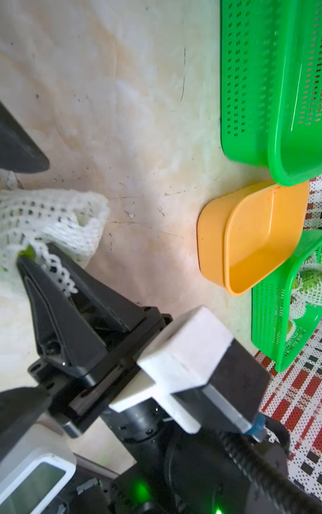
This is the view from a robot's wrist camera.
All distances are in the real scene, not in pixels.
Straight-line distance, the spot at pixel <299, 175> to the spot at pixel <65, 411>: 36.2 cm.
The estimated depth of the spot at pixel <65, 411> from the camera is 12.4 cm.
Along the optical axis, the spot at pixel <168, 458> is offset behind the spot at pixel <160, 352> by 4.5 cm.
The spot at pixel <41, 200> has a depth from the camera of 15.1 cm.
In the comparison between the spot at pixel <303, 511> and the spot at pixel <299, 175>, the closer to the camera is the spot at pixel <303, 511>.
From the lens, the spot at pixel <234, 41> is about 27.7 cm away.
